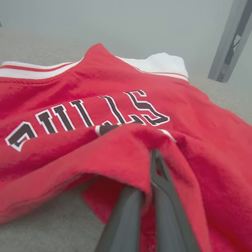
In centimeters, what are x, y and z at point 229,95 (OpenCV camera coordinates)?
(16.6, -4.9, 26.1)

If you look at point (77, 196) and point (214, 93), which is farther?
point (214, 93)

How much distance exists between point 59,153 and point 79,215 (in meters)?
0.047

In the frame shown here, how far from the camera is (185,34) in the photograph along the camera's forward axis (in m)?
0.517

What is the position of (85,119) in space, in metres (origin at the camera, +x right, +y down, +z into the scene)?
(-0.039, -0.006, 0.175)

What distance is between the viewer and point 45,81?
0.194 metres

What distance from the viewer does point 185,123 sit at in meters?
0.176

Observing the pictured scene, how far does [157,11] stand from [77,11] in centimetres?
29.9

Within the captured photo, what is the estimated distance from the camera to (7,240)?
0.384 feet

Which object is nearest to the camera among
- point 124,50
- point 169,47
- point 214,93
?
point 214,93

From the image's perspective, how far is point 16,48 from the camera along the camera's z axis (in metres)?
0.346

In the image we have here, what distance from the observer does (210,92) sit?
0.860ft

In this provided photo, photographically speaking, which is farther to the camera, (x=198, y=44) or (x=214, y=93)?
(x=198, y=44)

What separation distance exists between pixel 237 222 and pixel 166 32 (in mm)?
574

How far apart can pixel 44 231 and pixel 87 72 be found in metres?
0.167

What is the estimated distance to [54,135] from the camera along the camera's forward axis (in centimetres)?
12.1

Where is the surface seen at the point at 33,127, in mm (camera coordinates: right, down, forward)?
(-81, 1, 161)

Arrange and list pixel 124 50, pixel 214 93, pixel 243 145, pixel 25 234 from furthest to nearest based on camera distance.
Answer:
pixel 124 50 → pixel 214 93 → pixel 243 145 → pixel 25 234

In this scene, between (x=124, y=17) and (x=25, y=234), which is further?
(x=124, y=17)

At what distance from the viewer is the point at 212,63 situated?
0.537m

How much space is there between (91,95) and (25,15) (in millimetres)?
791

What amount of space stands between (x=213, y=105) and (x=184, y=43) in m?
0.413

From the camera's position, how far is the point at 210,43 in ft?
1.647
